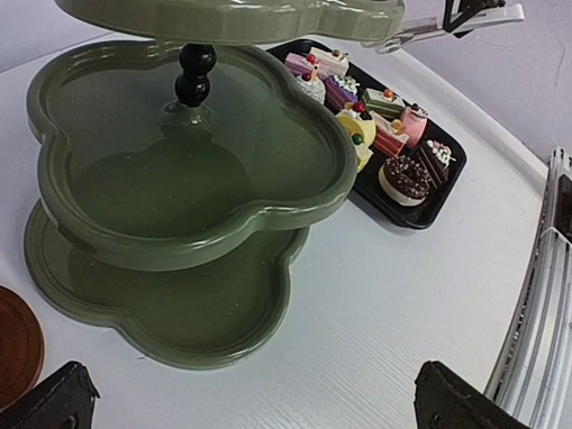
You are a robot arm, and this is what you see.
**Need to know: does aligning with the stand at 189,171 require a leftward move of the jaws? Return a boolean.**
True

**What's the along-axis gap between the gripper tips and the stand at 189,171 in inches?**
6.1 inches.

